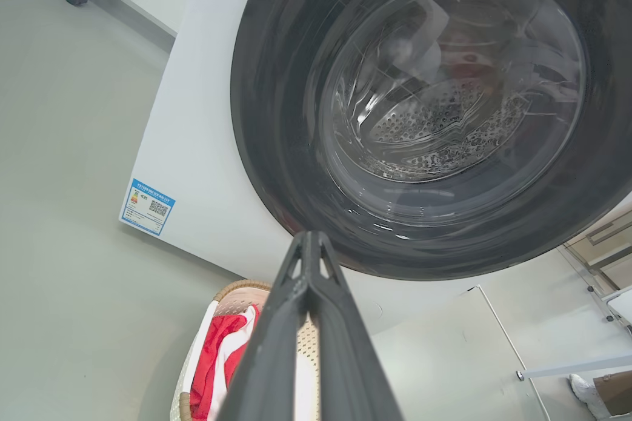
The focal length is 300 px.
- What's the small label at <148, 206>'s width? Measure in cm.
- 7.3cm
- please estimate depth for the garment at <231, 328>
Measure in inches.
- 17.8in
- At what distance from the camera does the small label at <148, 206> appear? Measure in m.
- 0.504m
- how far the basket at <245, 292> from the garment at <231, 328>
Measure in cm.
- 5.6cm
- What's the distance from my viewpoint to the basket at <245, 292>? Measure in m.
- 0.467m
